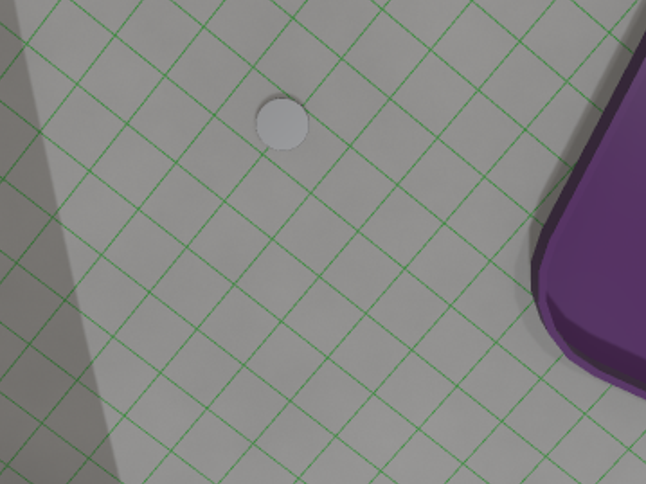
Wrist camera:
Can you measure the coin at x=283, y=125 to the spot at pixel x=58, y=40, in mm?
81 mm
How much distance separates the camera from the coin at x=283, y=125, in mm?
377 mm
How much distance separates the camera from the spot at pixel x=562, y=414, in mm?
403 mm
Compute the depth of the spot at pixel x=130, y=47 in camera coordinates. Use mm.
373 mm
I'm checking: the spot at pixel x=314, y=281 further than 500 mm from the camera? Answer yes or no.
no
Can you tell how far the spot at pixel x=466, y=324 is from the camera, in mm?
395 mm
